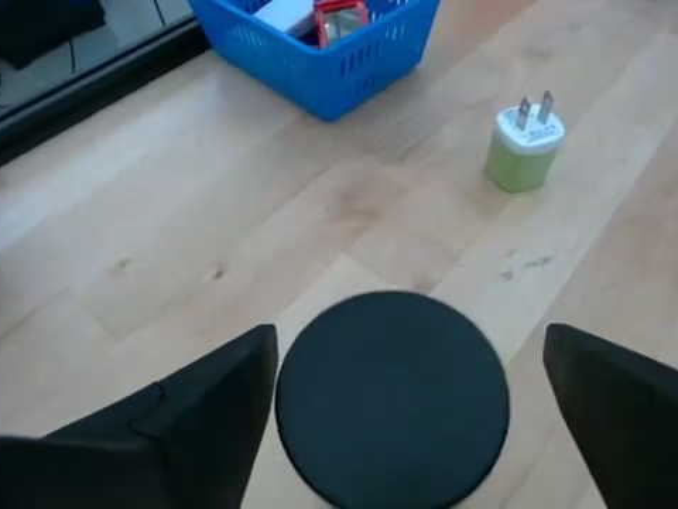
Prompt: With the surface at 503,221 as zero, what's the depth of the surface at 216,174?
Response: Roughly 1.4 inches

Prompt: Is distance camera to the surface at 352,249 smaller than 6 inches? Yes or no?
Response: No

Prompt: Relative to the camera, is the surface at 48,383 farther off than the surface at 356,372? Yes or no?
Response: Yes

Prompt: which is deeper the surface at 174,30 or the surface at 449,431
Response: The surface at 174,30

